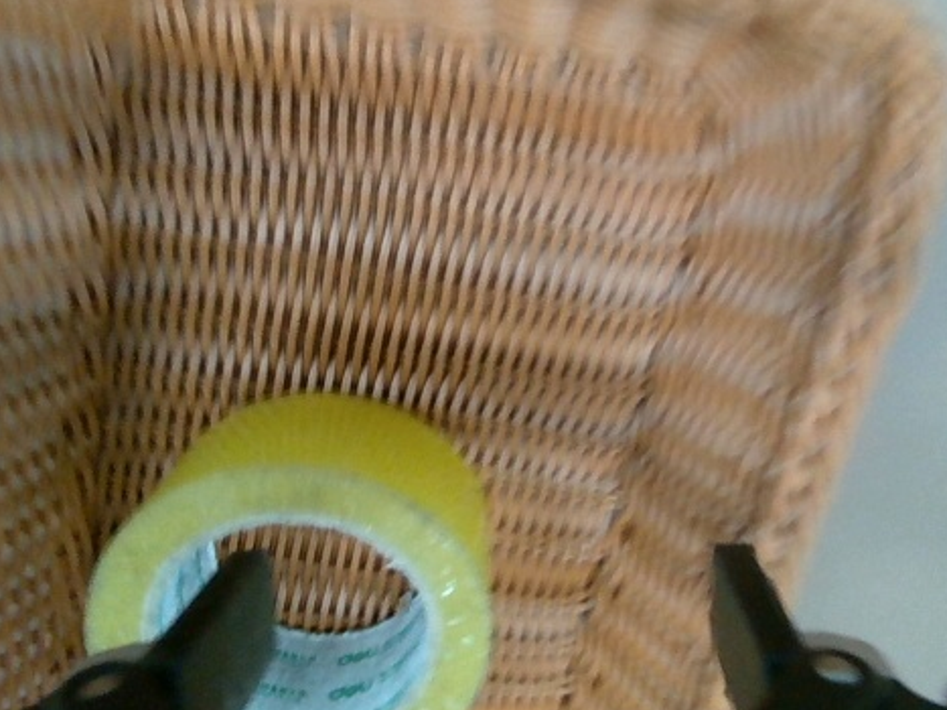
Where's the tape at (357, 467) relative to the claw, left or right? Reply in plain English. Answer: Relative to the end effector, the tape at (357, 467) falls on the left.
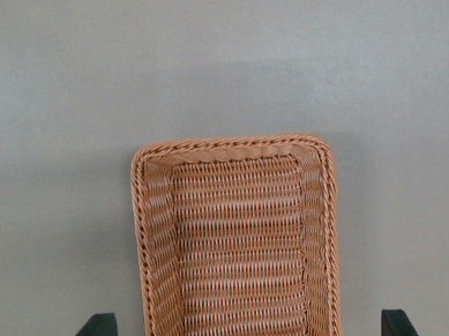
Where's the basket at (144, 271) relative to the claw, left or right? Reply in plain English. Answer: Relative to the end effector, the basket at (144, 271) falls on the left.
